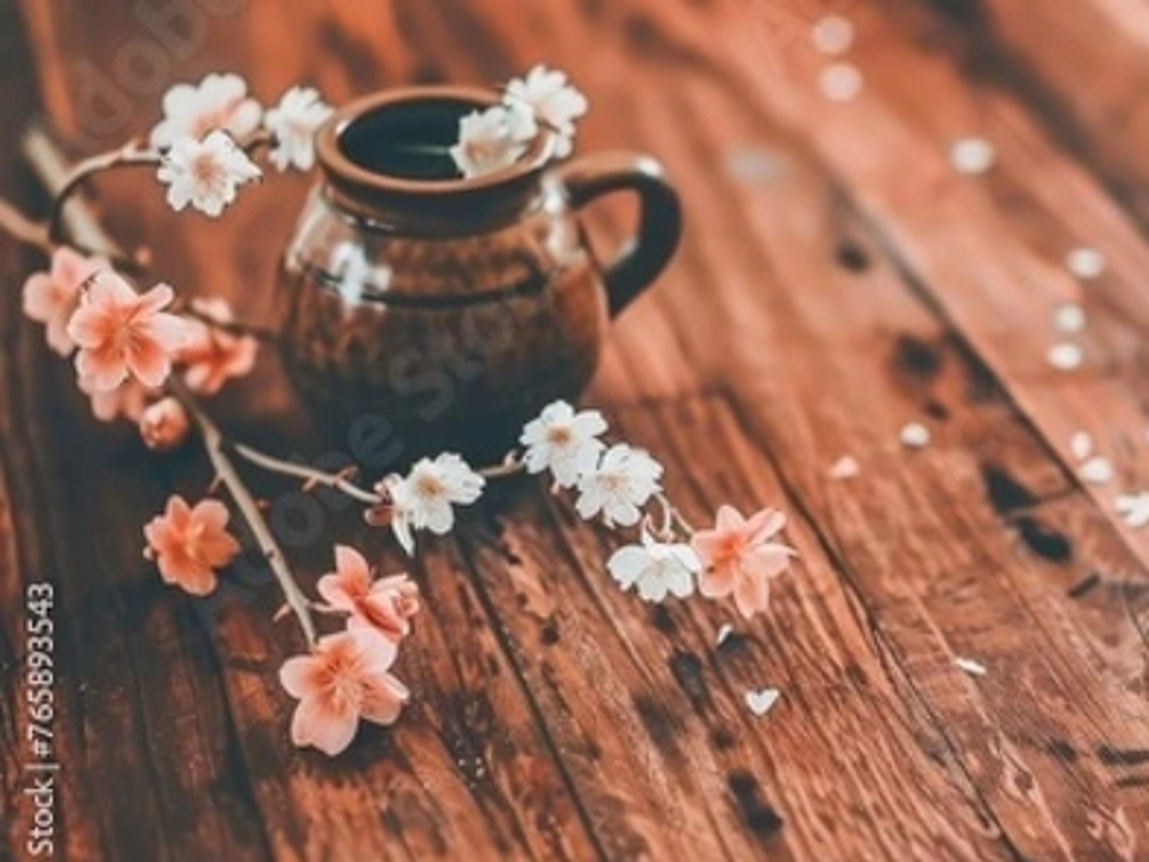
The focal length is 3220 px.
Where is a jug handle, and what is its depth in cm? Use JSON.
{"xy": [653, 217], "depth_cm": 87.2}
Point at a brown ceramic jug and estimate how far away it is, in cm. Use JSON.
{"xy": [454, 276], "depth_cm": 81.9}
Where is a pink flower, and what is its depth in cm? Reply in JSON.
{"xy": [340, 691], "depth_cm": 77.8}
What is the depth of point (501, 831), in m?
0.76
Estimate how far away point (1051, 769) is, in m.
0.79
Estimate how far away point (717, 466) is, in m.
0.89
